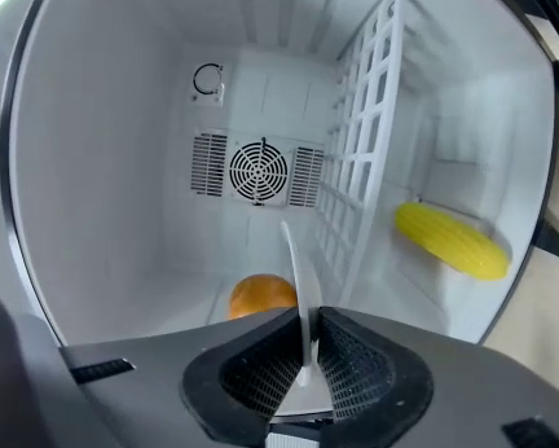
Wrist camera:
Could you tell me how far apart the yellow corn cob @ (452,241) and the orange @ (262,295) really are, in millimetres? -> 197 millimeters.
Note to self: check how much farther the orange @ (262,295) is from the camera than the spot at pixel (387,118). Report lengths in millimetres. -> 44 millimeters.
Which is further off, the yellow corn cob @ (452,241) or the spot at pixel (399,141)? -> The spot at pixel (399,141).
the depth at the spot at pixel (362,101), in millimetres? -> 142 millimeters.
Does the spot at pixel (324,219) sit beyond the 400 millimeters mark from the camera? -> No.
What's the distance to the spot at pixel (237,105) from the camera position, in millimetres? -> 235 millimeters.
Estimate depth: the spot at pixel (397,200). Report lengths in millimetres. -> 275 millimeters.
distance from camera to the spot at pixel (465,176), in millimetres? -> 164 millimeters.
